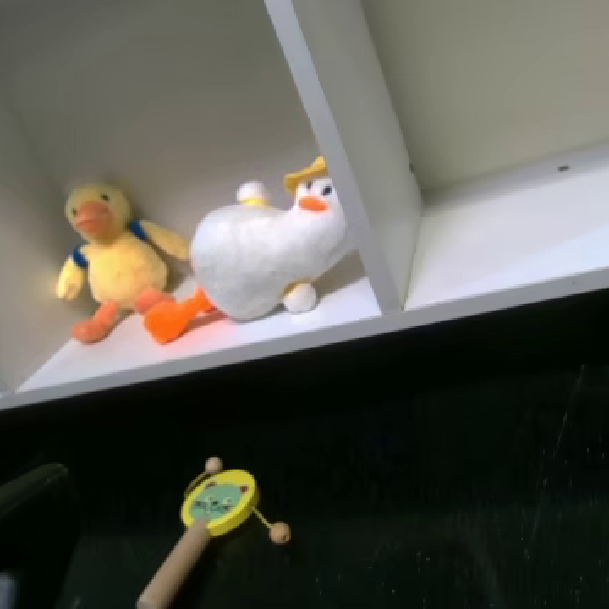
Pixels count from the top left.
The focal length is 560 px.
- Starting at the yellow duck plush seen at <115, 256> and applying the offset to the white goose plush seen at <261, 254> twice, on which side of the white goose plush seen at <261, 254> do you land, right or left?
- Right.
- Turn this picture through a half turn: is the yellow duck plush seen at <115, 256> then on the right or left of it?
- Right.
